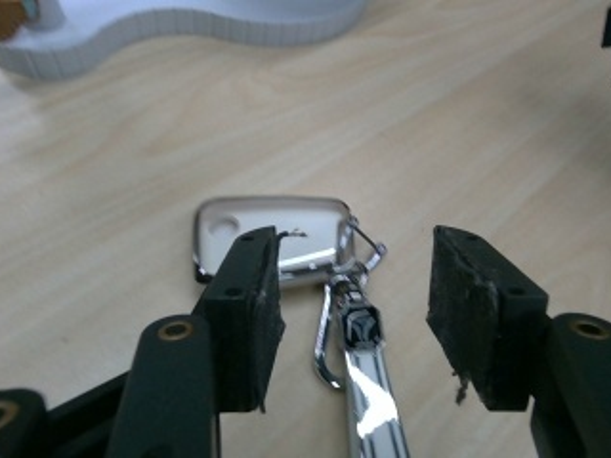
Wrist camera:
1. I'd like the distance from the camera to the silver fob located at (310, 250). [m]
0.168 meters
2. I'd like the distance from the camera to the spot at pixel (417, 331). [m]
0.172 meters
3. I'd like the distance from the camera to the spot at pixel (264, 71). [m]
0.239 meters
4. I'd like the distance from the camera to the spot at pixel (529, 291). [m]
0.070 meters
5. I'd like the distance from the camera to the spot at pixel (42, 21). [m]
0.205 meters
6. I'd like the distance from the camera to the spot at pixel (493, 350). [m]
0.071 meters
